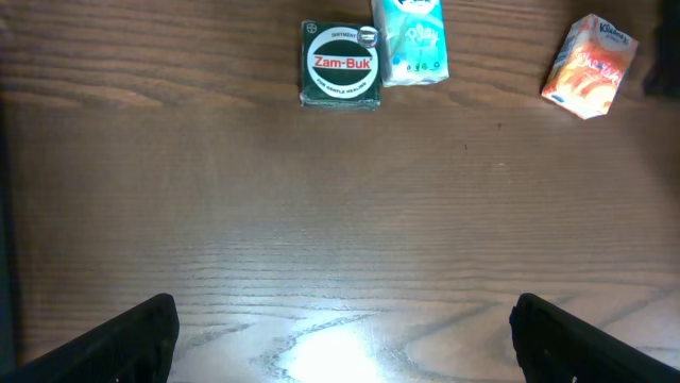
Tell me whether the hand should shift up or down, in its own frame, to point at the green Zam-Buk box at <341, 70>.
up
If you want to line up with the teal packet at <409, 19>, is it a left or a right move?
right
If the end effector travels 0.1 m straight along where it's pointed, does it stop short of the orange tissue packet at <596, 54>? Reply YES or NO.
YES
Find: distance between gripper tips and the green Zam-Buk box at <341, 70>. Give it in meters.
0.217 m
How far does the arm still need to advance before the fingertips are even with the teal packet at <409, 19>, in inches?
9.0 in
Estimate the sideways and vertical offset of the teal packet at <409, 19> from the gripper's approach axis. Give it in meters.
0.052 m to the right, then 0.075 m up
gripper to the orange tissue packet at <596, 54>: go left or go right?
right
